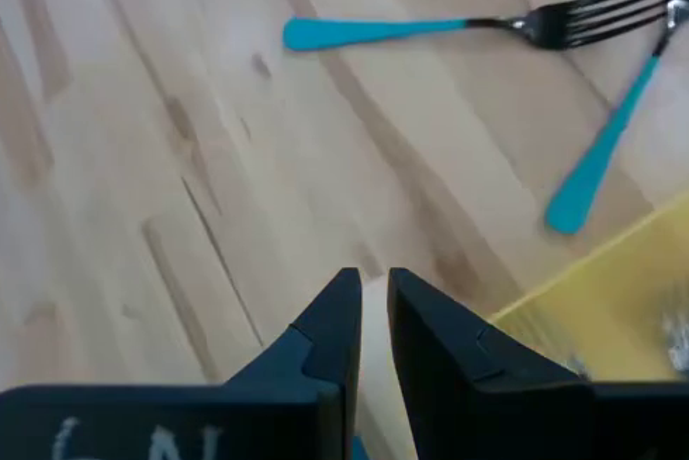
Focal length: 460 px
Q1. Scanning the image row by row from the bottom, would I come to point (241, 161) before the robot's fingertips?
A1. No.

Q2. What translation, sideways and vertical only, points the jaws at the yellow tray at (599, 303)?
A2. Right: 4.6 inches, down: 2.5 inches.

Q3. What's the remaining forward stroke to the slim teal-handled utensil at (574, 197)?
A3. 4.8 inches.

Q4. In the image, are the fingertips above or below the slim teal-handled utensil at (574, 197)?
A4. Below.

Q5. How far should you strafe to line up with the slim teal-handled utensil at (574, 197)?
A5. Right: 4.2 inches.

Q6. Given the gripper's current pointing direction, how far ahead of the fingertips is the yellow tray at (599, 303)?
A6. 3.9 inches.

